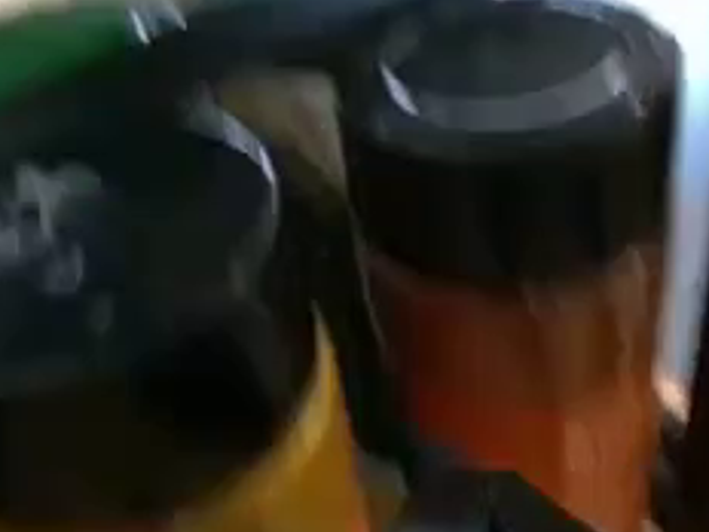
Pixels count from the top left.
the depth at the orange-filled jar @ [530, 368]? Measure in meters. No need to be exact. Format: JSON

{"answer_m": 0.13}

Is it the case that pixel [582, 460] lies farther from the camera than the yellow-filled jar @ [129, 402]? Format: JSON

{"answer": true}

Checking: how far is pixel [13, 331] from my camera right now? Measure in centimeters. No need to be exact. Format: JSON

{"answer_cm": 10}

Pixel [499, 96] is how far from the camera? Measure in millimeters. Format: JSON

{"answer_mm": 117}

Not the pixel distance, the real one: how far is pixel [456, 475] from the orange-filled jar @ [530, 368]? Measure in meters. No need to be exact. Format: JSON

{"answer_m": 0.03}

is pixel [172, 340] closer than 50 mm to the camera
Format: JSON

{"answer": false}

